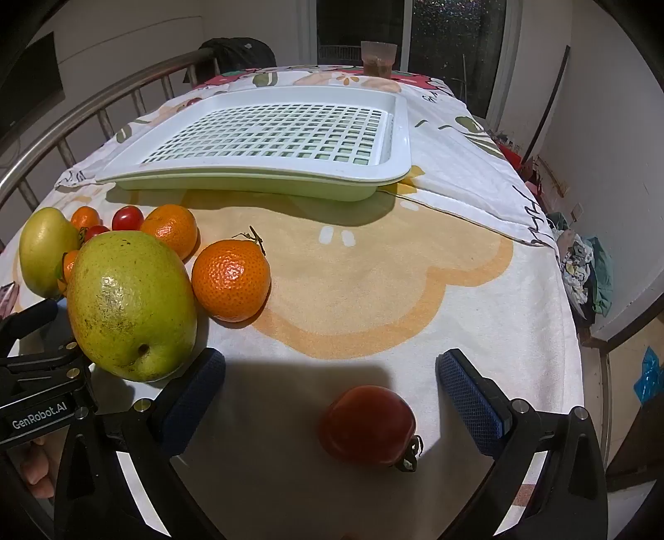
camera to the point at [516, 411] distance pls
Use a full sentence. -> In this image, the depth of the point at [516, 411] is roughly 0.056 metres.
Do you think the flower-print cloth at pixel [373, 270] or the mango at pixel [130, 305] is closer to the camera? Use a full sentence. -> Of the flower-print cloth at pixel [373, 270] and the mango at pixel [130, 305], the one in front from the camera's view is the mango.
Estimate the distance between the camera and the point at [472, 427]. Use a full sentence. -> Measured from the camera, the point at [472, 427] is 0.069 metres away.
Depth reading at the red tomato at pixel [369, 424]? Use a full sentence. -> The distance between the lens and the red tomato at pixel [369, 424] is 0.071 metres.
